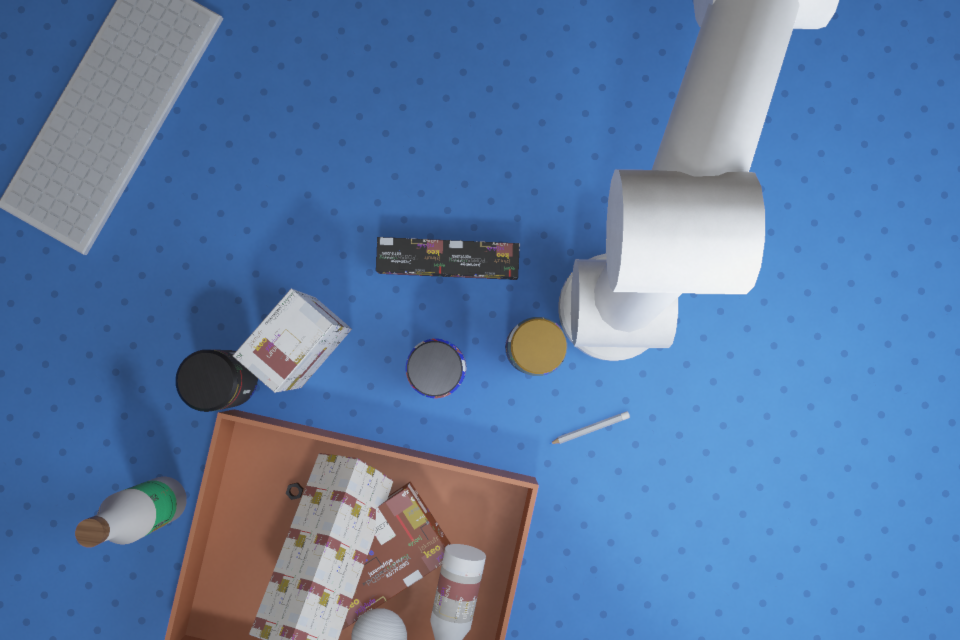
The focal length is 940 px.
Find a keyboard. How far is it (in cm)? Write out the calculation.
Location: (108, 117)
Edge pixels: (66, 86), (154, 137)
Apparent span = √((154 - 66)² + (137 - 86)²) = 102 px
True span ≈ 13.1 cm
Depth = focal length · true span / apparent span = 940 · 13.1 / 102 = 120.7 cm
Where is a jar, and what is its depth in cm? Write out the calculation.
Location: (435, 368)
Edge pixels: (406, 368), (465, 368)
Apparent span = 465 - 406 = 59 px
True span ≈ 6.9 cm
Depth = focal length · true span / apparent span = 940 · 6.9 / 59 = 109.9 cm
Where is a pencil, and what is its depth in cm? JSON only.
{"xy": [591, 428], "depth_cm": 121.2}
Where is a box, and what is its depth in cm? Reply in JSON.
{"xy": [292, 342], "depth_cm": 106.6}
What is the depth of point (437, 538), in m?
1.149
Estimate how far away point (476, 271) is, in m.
1.186
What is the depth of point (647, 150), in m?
1.235
